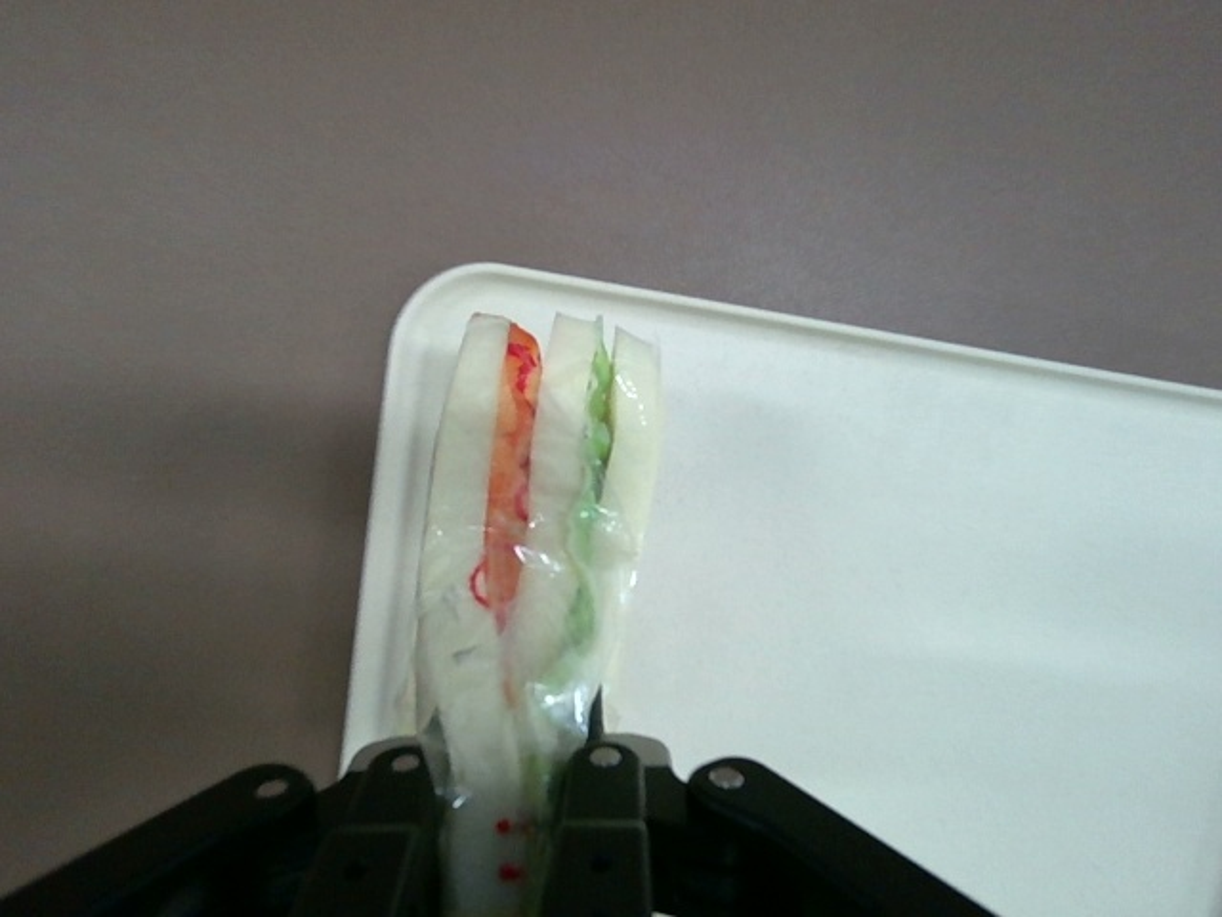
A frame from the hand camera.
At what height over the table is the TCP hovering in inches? 4.8
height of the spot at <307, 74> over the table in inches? 0.0
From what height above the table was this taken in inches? 10.9
